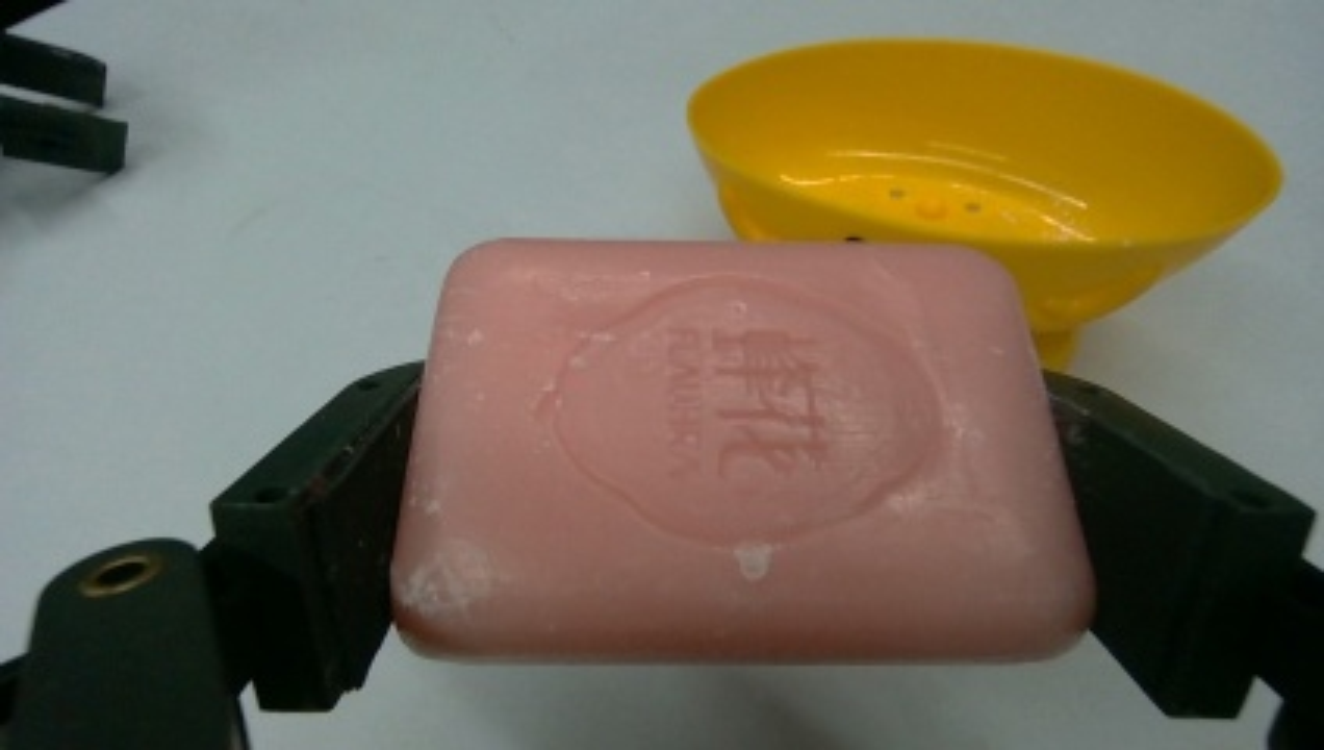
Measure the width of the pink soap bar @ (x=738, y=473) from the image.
4.7 cm
